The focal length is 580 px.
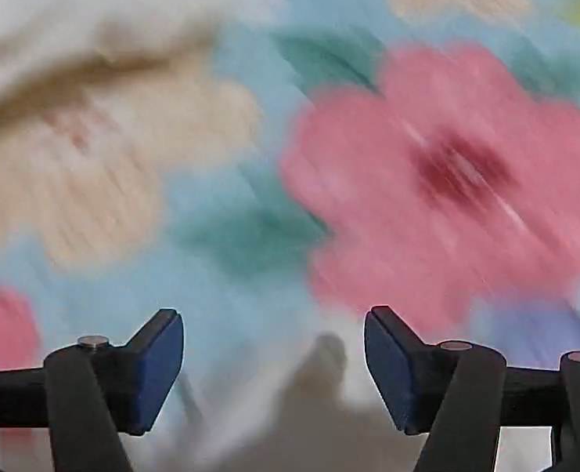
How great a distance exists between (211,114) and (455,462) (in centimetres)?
23.8

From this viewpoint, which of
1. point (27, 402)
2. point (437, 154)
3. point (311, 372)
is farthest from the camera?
point (437, 154)

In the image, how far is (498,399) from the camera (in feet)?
0.265

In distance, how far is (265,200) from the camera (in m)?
0.250

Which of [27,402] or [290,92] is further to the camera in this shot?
[290,92]

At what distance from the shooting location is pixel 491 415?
0.076m

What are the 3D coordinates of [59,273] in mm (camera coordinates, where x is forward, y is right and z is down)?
(227, -94, 16)

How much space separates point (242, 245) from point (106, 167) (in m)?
0.077

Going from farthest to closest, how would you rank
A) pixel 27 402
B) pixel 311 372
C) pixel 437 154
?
pixel 437 154 → pixel 311 372 → pixel 27 402

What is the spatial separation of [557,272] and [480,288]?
0.035 metres

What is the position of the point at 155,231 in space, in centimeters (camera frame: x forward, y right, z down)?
(24.1, -5.6, -0.1)

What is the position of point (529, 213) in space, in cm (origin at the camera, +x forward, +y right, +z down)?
(24.2, 10.4, -0.9)

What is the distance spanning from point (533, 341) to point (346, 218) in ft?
0.300

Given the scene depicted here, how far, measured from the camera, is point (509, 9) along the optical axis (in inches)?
12.81

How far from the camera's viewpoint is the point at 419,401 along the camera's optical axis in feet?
0.330

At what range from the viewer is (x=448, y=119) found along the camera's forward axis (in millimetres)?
274

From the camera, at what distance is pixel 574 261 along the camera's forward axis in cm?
22.8

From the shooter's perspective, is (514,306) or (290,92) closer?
(514,306)

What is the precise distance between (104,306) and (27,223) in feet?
0.187

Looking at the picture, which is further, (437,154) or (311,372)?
(437,154)

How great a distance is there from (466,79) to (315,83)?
0.080m

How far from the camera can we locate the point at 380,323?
0.125 meters

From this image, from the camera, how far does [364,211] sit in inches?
9.67
